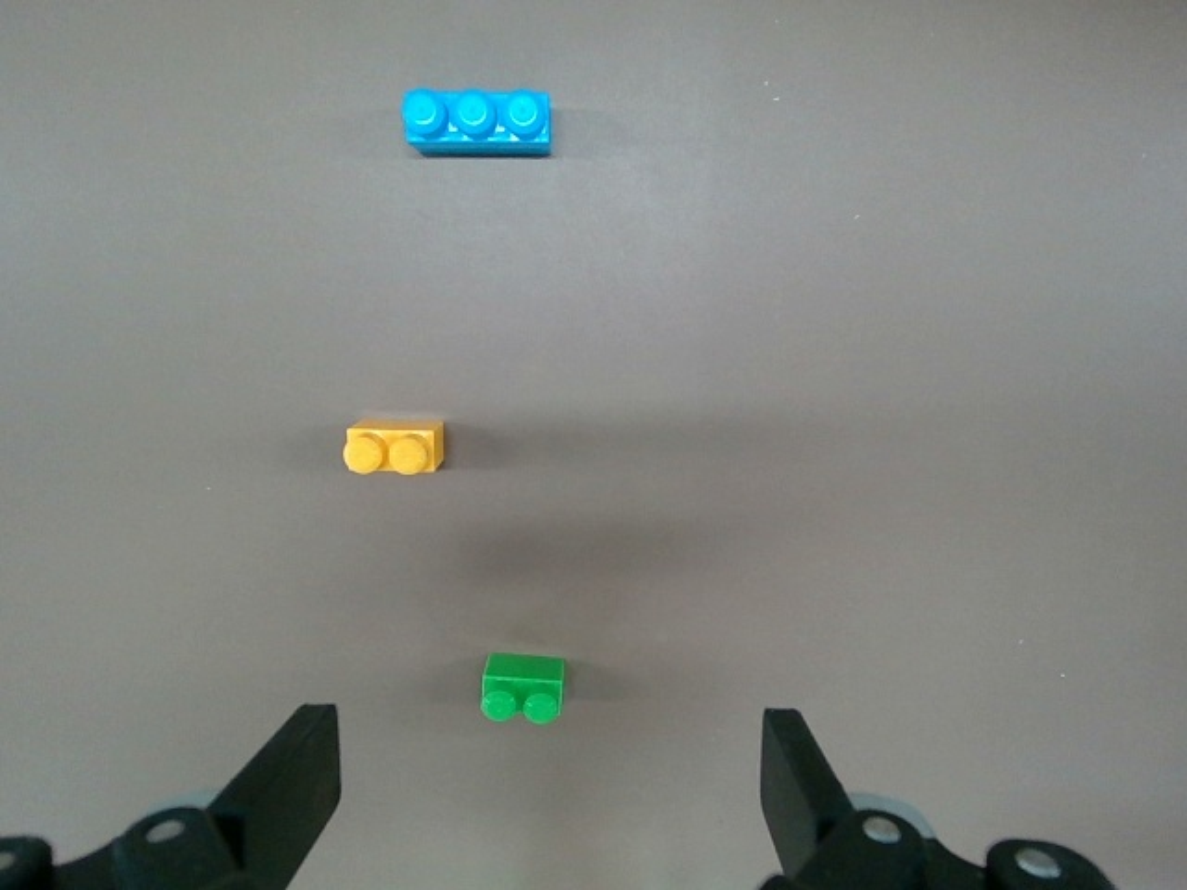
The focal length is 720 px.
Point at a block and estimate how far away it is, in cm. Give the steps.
Position in the image: (472, 121)
Opposite edges: (404, 121), (549, 123)
Size in pixels = sqrt((549 - 404)^2 + (123 - 121)^2) = 145 px
Physical size ≈ 9.3 cm
Distance = focal length * physical size / size in pixels = 720 * 9.3 / 145 = 46.2 cm
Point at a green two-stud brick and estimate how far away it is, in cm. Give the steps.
Position in the image: (525, 685)
Opposite edges: (482, 685), (561, 691)
Size in pixels = sqrt((561 - 482)^2 + (691 - 685)^2) = 79 px
Physical size ≈ 6.2 cm
Distance = focal length * physical size / size in pixels = 720 * 6.2 / 79 = 56.5 cm
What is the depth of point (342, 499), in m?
0.56
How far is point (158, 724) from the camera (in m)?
0.60
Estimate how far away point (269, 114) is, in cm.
49.6
